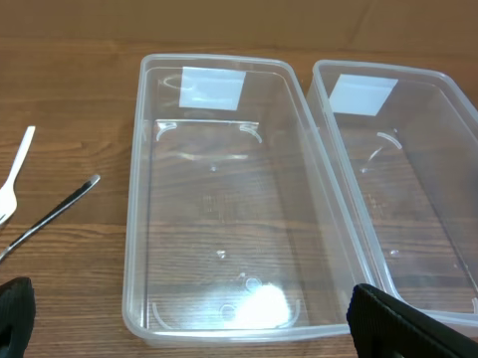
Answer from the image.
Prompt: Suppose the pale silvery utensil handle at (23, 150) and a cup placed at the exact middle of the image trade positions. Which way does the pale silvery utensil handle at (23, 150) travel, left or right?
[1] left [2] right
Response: 2

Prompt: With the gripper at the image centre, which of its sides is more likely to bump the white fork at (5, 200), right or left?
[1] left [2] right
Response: 1

